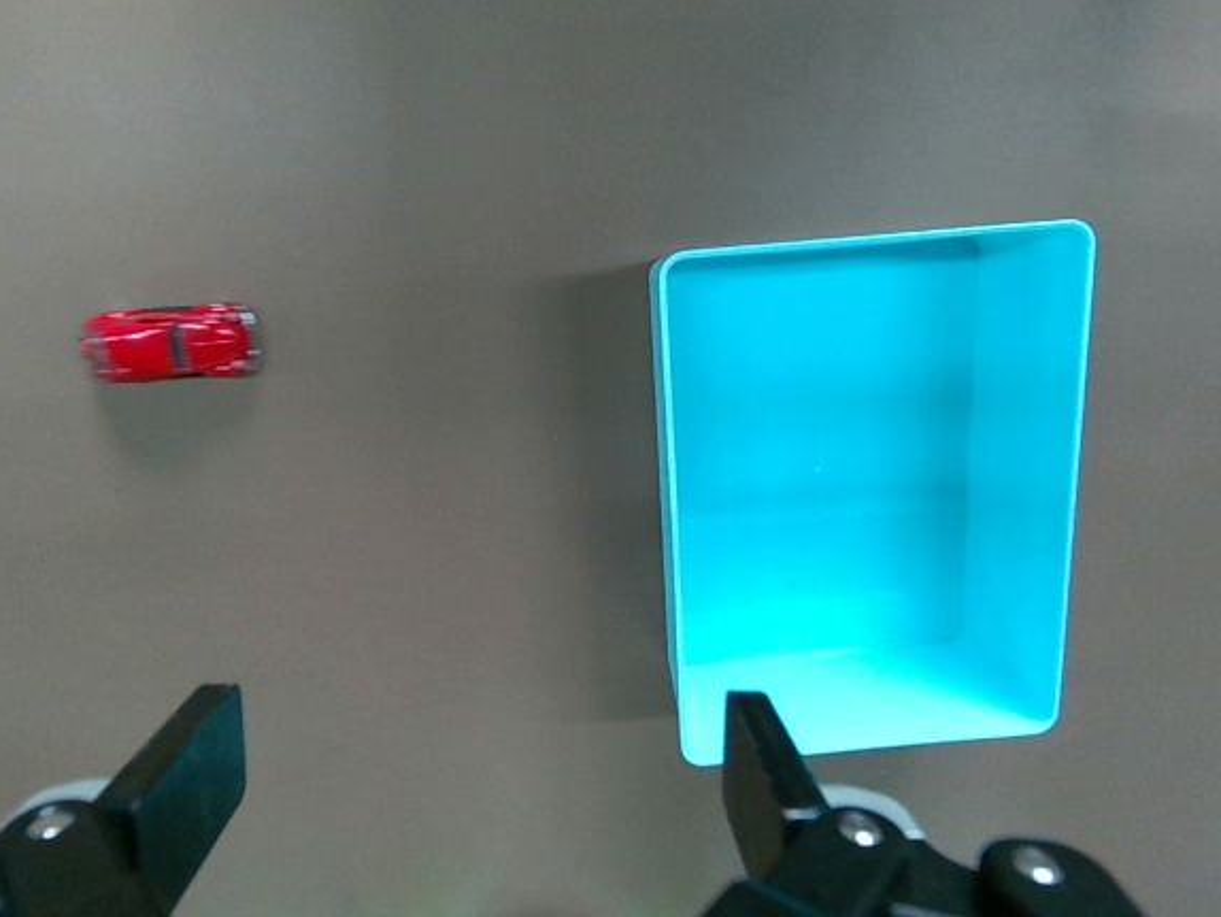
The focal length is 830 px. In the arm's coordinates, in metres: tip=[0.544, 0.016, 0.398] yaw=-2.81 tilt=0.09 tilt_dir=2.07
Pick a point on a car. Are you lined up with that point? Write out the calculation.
Car: at (145, 343)
Spot straight below the gripper: (513, 393)
Offset right in the picture ≈ -0.204 m
Offset up in the picture ≈ 0.036 m
Picture right, in the arm's axes = (cos(yaw), sin(yaw)) = (cos(-2.81), sin(-2.81)) = (-0.946, -0.326)
Picture up, in the arm's axes = (-sin(yaw), cos(yaw)) = (0.326, -0.946)
Move = offset right × picture right + offset up × picture up = -0.204 × (-0.946, -0.326) + 0.036 × (0.326, -0.946) = (0.205, 0.032) m
Target = tip + move = (0.544, 0.016) + (0.205, 0.032) = (0.749, 0.048) m
Length of the move = √(0.205² + 0.032²) = 0.207 m
Lined up (within 0.02 m)? 0.207 ≥ 0.02, so no
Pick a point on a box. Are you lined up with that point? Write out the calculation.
Box: at (873, 394)
Spot straight below the gripper: (513, 393)
Offset right in the picture ≈ 0.227 m
Offset up in the picture ≈ -0.006 m
Picture right, in the arm's axes = (cos(yaw), sin(yaw)) = (cos(-2.81), sin(-2.81)) = (-0.946, -0.326)
Picture up, in the arm's axes = (-sin(yaw), cos(yaw)) = (0.326, -0.946)
Move = offset right × picture right + offset up × picture up = 0.227 × (-0.946, -0.326) + (-0.006) × (0.326, -0.946) = (-0.217, -0.068) m
Target = tip + move = (0.544, 0.016) + (-0.217, -0.068) = (0.327, -0.052) m
Length of the move = √((-0.217)² + (-0.068)²) = 0.227 m
Lined up (within 0.02 m)? 0.227 ≥ 0.02, so no
